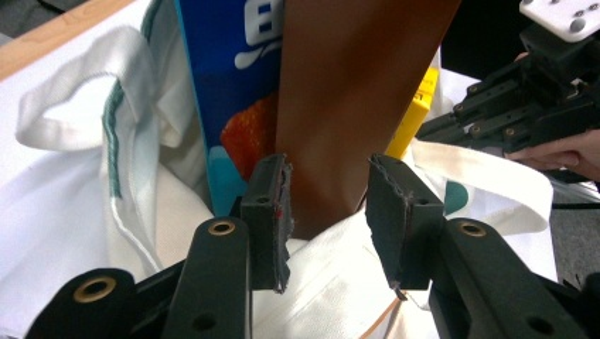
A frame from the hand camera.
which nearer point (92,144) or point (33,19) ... point (92,144)
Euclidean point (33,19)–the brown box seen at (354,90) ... 185.9 centimetres
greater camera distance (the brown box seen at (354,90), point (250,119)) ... point (250,119)
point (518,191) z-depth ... 18.7 centimetres
